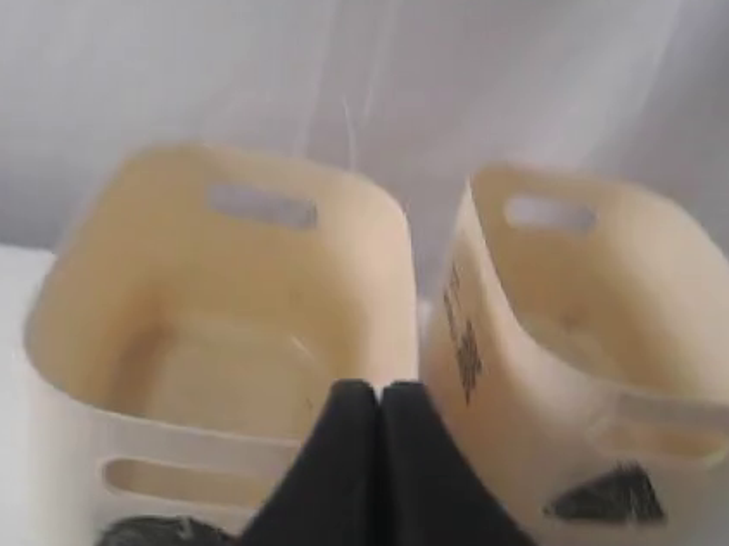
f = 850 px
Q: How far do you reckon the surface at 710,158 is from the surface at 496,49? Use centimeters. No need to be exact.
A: 22 cm.
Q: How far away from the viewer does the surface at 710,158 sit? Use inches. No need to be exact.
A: 28 in.
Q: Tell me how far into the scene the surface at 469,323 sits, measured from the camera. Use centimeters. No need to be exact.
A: 53 cm.
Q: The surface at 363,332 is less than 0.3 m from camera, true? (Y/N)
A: N.
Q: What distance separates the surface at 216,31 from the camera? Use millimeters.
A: 618 mm.
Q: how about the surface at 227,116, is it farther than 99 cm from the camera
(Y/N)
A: N.
